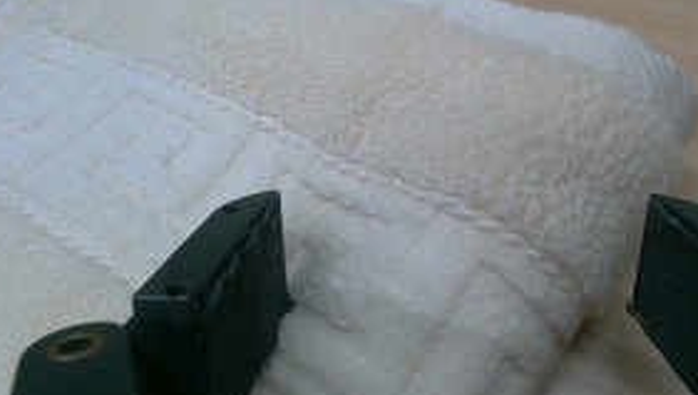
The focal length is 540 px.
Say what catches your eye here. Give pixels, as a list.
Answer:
- raised key-pattern band [135, 155]

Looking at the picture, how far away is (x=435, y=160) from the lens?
0.095m

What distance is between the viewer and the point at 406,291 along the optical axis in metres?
0.087

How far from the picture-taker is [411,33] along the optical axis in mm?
110

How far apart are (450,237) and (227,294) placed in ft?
0.128

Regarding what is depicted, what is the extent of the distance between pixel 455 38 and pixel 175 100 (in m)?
0.062

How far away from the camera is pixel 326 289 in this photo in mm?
91

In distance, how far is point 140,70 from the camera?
0.132 meters

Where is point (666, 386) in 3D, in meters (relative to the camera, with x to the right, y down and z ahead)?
(0.064, 0.038, 0.101)

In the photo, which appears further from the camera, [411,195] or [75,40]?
[75,40]

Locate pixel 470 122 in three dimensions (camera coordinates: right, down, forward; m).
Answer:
(0.022, -0.014, 0.096)

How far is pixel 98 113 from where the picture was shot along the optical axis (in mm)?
128

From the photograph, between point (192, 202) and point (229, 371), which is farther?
point (192, 202)

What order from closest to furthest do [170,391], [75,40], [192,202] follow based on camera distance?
[170,391], [192,202], [75,40]

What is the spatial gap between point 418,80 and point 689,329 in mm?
63

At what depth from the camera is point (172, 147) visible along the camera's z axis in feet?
0.380

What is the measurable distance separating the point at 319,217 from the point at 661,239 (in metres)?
0.058

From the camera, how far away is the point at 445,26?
0.109m
